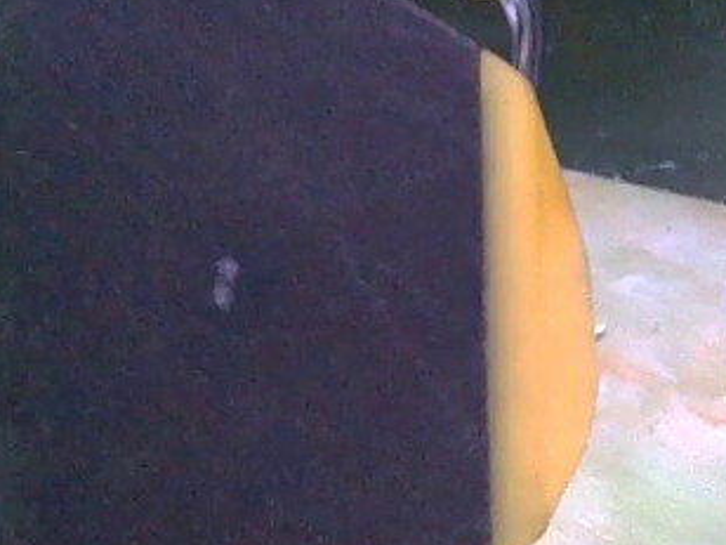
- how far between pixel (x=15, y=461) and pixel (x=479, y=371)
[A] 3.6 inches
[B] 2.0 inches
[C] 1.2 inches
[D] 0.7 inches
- [C] 1.2 inches
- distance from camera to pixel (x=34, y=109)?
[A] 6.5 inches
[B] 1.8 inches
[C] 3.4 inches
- [B] 1.8 inches
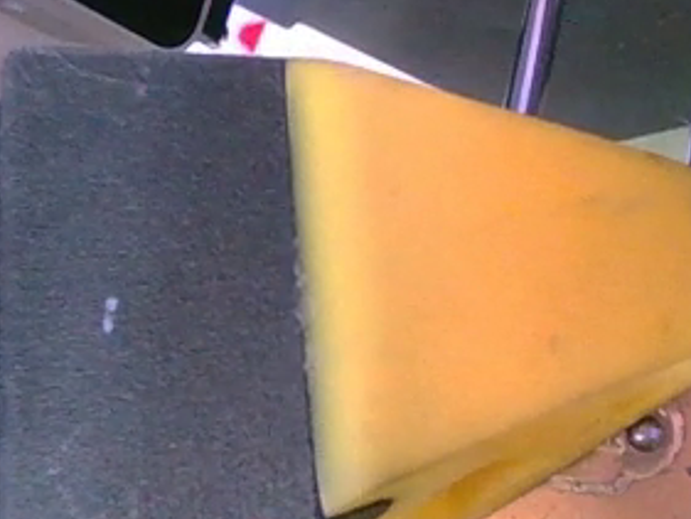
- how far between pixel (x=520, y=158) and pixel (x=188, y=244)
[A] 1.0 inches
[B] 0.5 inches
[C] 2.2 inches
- [A] 1.0 inches
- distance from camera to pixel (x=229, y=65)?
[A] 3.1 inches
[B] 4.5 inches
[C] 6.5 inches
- [A] 3.1 inches
